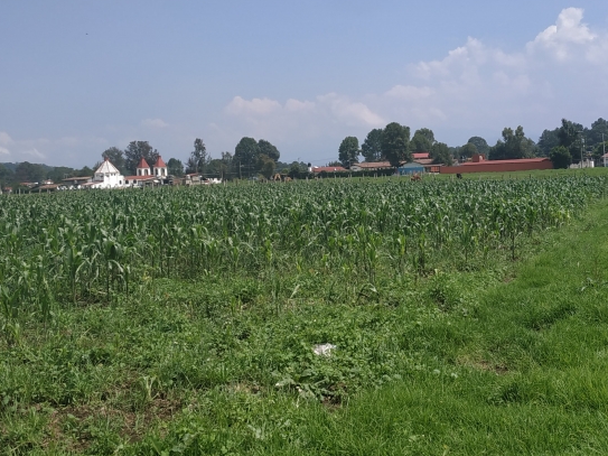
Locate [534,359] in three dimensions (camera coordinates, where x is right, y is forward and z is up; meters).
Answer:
(2.72, 6.87, -1.53)

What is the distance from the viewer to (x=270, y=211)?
716 inches

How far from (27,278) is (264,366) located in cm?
505

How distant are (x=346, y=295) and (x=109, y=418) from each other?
17.6ft

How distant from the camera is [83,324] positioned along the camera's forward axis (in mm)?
9115

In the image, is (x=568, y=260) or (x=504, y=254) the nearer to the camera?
(x=568, y=260)

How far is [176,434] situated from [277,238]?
10561mm

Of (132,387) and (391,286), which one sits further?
(391,286)

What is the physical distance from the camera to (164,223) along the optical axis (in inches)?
616

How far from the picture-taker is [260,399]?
5978 millimetres

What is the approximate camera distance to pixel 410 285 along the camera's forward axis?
1095 centimetres

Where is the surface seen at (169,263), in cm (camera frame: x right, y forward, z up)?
(-314, 1436, -82)

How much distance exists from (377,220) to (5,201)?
3530cm

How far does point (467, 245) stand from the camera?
49.1ft

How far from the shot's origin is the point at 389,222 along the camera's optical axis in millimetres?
16547

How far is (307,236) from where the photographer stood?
1537 cm

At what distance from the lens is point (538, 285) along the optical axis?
10.6 m

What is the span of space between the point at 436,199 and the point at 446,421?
1521 cm

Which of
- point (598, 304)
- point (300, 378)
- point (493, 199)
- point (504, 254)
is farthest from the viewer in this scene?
point (493, 199)

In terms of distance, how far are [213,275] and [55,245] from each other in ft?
11.1

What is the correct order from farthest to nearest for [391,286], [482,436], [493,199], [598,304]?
[493,199] → [391,286] → [598,304] → [482,436]

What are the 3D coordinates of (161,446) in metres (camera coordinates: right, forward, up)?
(-1.16, 5.14, -1.79)

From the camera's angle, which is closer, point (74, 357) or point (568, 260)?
point (74, 357)
